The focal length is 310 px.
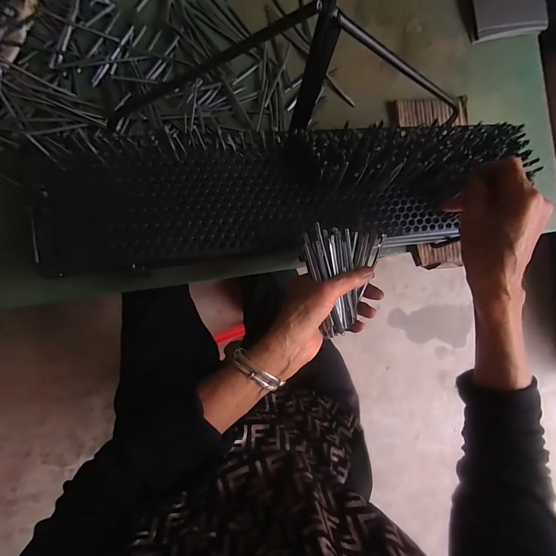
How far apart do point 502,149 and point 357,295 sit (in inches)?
10.05

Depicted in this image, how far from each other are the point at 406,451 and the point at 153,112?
125.0 centimetres

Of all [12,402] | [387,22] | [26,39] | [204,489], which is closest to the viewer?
[204,489]

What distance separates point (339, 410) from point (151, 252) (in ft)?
1.069

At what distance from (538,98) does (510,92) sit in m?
0.055

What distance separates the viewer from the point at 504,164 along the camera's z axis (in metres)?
0.289

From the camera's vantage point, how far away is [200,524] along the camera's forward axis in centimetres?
23.4

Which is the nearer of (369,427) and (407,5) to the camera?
(407,5)

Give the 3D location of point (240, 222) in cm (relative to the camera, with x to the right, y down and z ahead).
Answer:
(-4.3, -6.2, 37.6)

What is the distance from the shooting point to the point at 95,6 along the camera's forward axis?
46.3 centimetres

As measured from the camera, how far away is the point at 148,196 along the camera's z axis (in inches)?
14.20

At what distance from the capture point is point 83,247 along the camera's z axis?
0.390 meters

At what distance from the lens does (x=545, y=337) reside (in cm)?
122.4

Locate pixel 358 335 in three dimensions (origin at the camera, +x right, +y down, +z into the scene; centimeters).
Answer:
(28.3, 20.7, 105.1)

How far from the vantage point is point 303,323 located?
0.296 m

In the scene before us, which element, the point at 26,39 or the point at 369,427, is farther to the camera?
the point at 369,427

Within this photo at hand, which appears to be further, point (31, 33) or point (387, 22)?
point (387, 22)

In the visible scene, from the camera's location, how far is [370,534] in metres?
0.230

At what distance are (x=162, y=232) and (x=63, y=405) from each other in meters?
0.887

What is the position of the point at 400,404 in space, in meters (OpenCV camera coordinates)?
(0.448, 0.468, 1.068)

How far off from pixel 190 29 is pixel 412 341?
41.20 inches

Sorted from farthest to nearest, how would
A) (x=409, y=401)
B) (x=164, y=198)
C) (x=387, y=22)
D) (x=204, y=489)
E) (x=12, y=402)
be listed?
(x=409, y=401)
(x=12, y=402)
(x=387, y=22)
(x=164, y=198)
(x=204, y=489)

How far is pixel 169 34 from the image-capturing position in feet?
1.540
